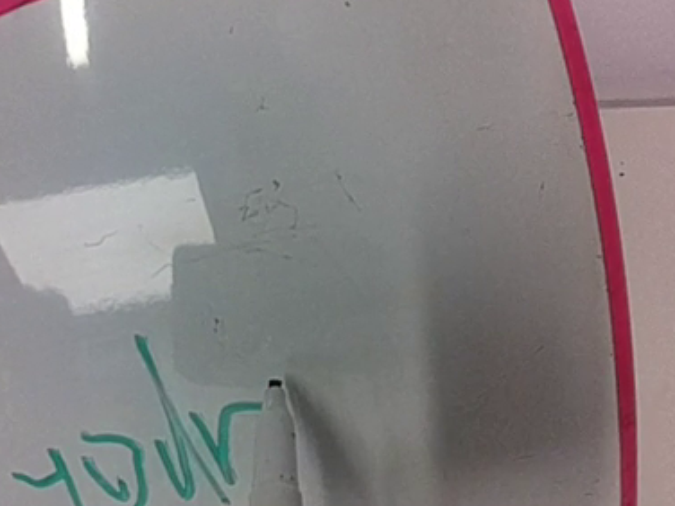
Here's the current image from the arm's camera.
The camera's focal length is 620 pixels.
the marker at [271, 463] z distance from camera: 11 centimeters
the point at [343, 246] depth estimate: 14 centimeters
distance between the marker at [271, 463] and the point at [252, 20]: 9 centimeters
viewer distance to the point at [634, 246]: 36 centimeters
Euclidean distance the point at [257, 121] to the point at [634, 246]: 31 centimeters
